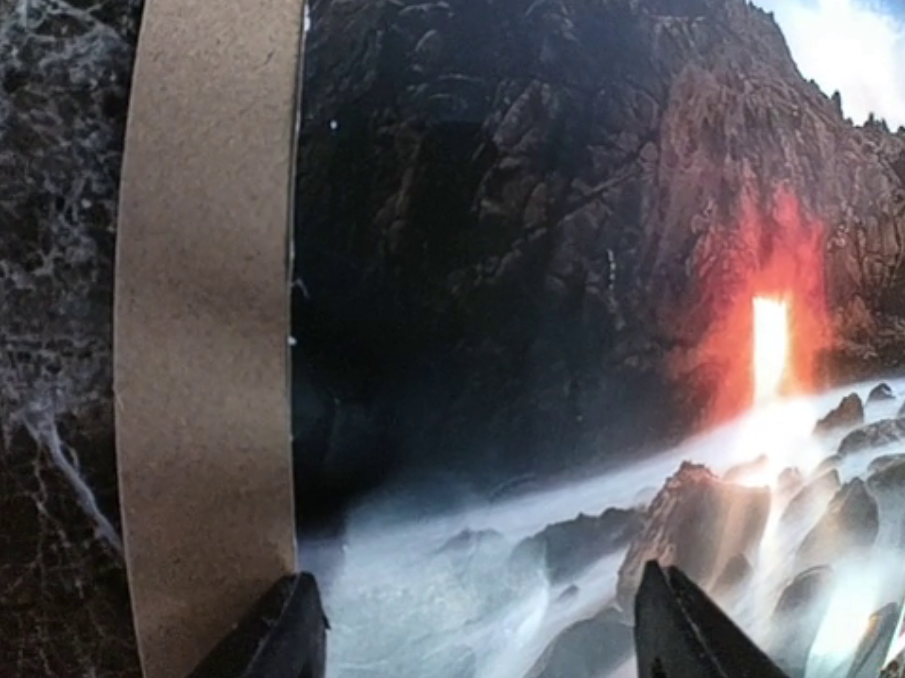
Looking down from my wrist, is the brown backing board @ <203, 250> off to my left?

yep

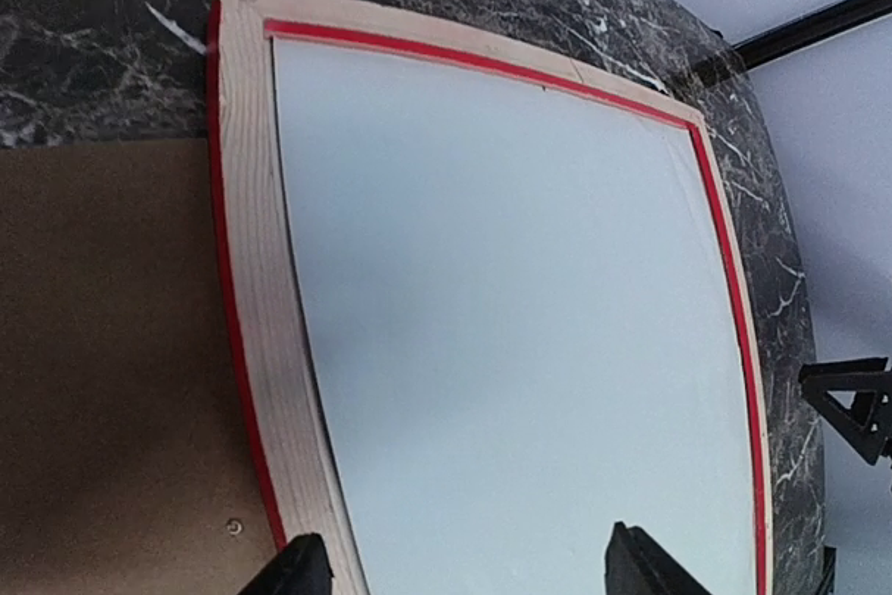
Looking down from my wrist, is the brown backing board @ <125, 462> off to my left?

yep

